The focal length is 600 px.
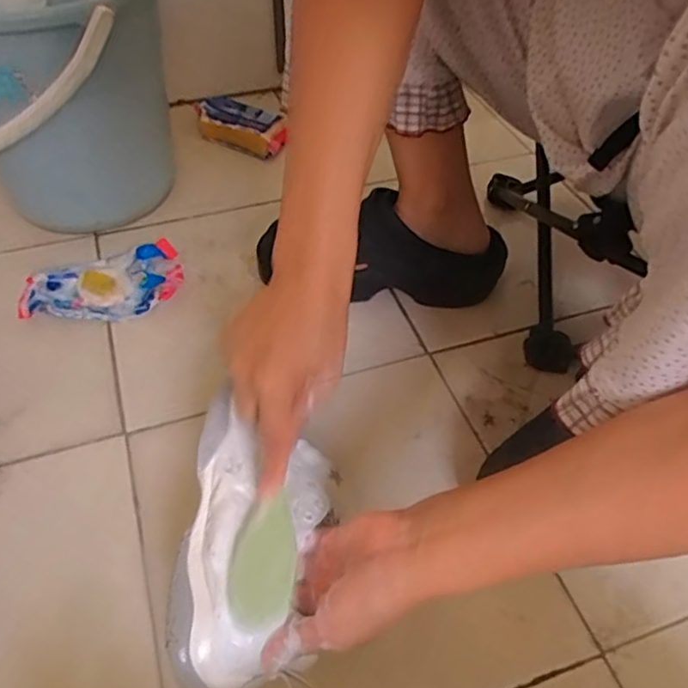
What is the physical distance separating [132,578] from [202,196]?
504 mm

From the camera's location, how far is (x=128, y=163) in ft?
2.239

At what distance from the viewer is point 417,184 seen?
58.0cm

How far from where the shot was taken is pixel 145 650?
413mm

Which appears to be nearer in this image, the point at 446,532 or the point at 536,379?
the point at 446,532

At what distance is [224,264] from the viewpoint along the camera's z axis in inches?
27.39

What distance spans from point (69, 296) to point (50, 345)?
64mm

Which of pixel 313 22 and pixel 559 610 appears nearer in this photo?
pixel 313 22

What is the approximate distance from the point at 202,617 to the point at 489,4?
47.7 centimetres

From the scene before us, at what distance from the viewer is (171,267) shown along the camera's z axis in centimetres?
67.7

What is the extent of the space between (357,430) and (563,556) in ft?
0.862

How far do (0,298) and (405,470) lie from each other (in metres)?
0.481

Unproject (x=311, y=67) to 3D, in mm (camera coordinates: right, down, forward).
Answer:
(-20, -171, 378)

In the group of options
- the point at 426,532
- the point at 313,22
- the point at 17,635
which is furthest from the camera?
the point at 17,635

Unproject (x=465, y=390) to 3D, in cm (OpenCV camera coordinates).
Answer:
(11.8, 4.5, 57.4)

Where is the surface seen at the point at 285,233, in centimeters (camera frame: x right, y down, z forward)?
(-3.9, -7.3, 39.8)

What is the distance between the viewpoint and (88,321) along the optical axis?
2.056 feet

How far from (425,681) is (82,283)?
20.41 inches

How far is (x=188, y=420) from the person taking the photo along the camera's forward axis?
54.1 cm

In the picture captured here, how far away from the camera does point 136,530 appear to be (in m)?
0.476

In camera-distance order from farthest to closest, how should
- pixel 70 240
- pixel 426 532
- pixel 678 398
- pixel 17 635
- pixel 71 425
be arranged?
pixel 70 240 > pixel 71 425 > pixel 17 635 > pixel 426 532 > pixel 678 398

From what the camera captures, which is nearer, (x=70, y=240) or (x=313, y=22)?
(x=313, y=22)

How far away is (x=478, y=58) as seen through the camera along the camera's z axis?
0.501m
